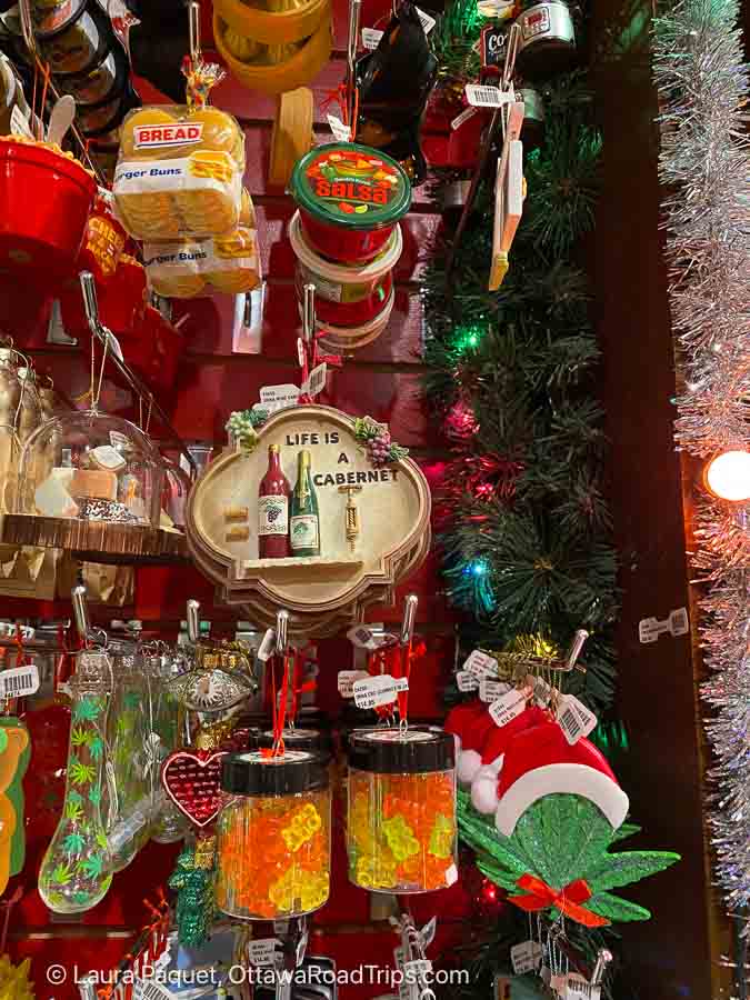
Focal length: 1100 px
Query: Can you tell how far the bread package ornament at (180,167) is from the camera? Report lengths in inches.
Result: Around 19.1 inches
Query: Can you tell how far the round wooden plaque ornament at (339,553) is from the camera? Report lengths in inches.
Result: Around 20.5 inches
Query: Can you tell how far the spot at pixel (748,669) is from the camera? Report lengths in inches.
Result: Around 20.8 inches
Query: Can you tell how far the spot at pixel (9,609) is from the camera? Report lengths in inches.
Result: Around 24.7 inches
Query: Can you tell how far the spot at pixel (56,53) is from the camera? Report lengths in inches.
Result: Around 22.0 inches
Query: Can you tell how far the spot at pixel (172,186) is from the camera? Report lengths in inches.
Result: Around 19.0 inches
